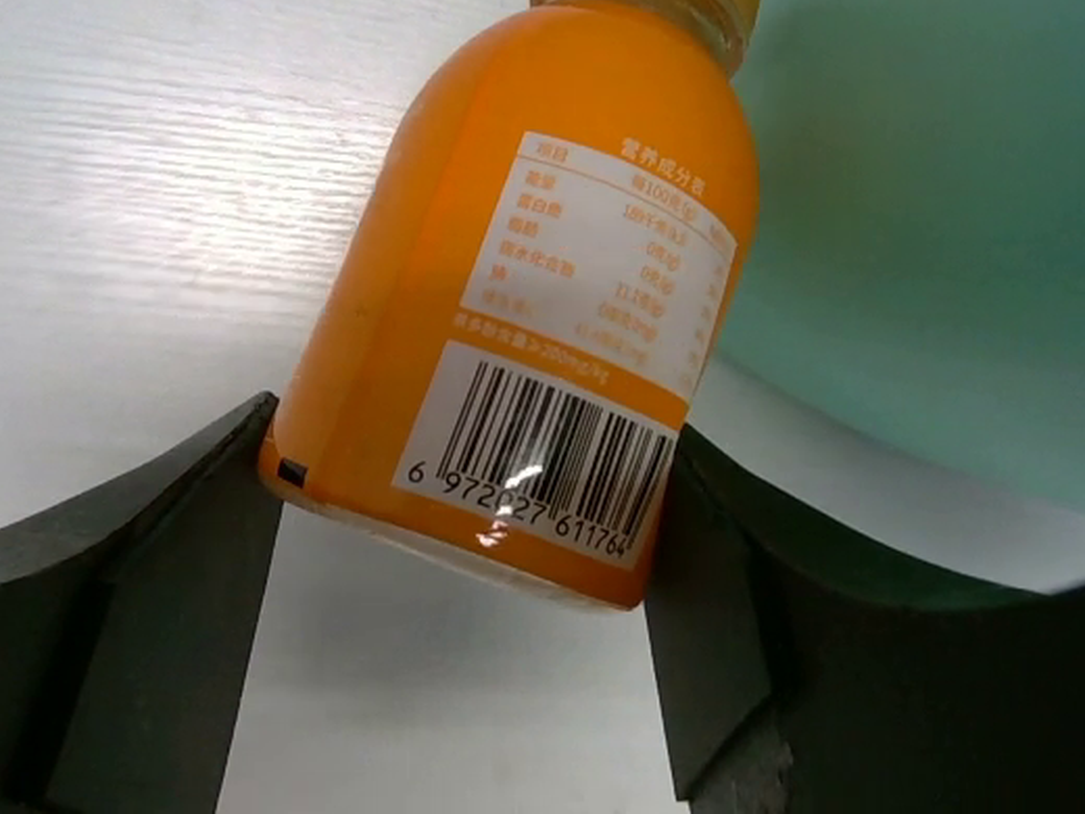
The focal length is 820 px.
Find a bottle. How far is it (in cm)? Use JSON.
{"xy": [489, 395], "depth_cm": 10.3}
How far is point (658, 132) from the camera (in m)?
0.112
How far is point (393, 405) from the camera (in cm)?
10.3
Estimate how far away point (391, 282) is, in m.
0.110
